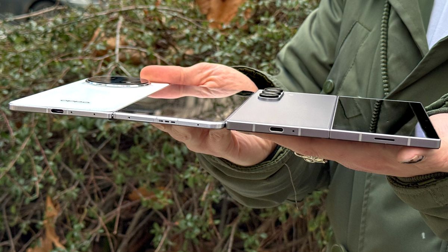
For this image, is the camera lens at pixel (118, 81) less than 20 centimetres away from the camera? True or false?
Answer:
false
How far off is the silver foldable phone at pixel (335, 118) from whoever took this picture?
Answer:
39.0 centimetres
From the camera, how far is the silver ring at pixel (311, 158)?
Answer:
40.8 centimetres
How far is the camera lens at pixel (118, 81) to the silver ring at pixel (311, 158)?
Answer:
17.3 centimetres
Compute the depth of the surface at (341, 5) in camera coordinates.
Answer:
54.5 centimetres
whether the surface at (342, 134) is farther from the viewer than the surface at (245, 145)
True or false?
Answer:
false
How far from the camera would you say the surface at (410, 39) is?
Answer:
47.4 centimetres
